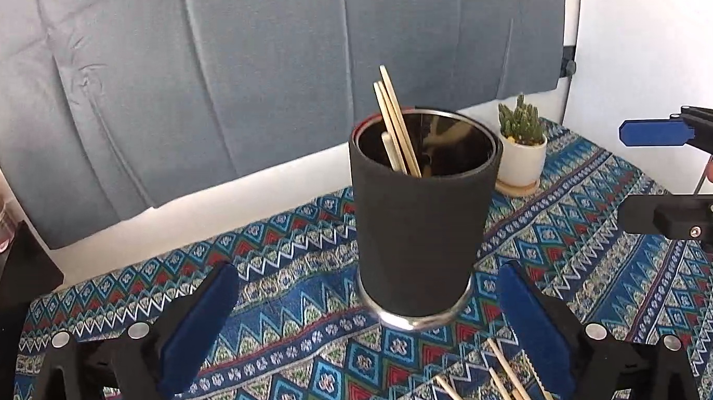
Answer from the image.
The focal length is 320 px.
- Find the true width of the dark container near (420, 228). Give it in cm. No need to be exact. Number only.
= 9
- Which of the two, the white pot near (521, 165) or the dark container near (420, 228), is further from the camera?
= white pot
